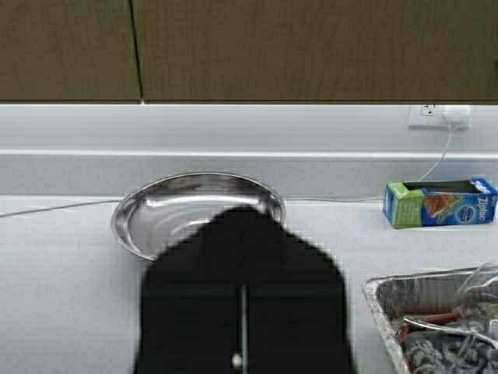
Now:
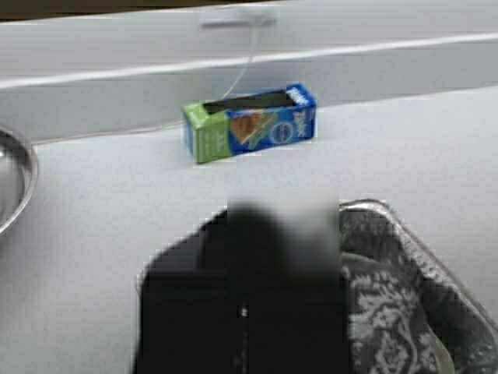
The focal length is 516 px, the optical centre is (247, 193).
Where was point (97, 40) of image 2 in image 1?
[333, 130]
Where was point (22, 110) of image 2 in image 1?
[271, 173]
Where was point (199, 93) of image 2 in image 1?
[399, 176]
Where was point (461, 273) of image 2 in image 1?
out of view
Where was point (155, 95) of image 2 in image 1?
[366, 174]
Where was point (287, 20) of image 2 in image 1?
[477, 128]
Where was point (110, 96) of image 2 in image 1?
[333, 171]
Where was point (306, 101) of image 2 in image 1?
[489, 191]
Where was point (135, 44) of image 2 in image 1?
[358, 135]
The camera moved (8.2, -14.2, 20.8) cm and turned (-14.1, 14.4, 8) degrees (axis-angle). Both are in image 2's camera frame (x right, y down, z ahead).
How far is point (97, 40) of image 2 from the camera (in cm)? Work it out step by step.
In image 1: (333, 130)
Lens distortion: small
Without the rotation = (333, 130) rotated by (14.1, -14.4, -8) degrees = (184, -8)
Disparity in x = 184 - 97 = 87 px
Pixels from centre = 184 - 247 = -63 px
Depth = (focal length * move right - pixels from centre * move ahead) / disparity = (516 * 8.2 - (-63) * 20.8) / 87 = (4231.2 - (-1310.4)) / 87 = 5541.6 / 87 = 63.7 cm
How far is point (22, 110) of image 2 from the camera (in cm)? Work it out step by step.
In image 1: (271, 173)
Lens distortion: small
Without the rotation = (271, 173) rotated by (14.1, -14.4, -8) degrees = (125, 46)
Disparity in x = 125 - 22 = 103 px
Pixels from centre = 125 - 247 = -122 px
Depth = (focal length * move right - pixels from centre * move ahead) / disparity = (516 * 8.2 - (-122) * 20.8) / 103 = (4231.2 - (-2537.6)) / 103 = 6768.8 / 103 = 65.7 cm
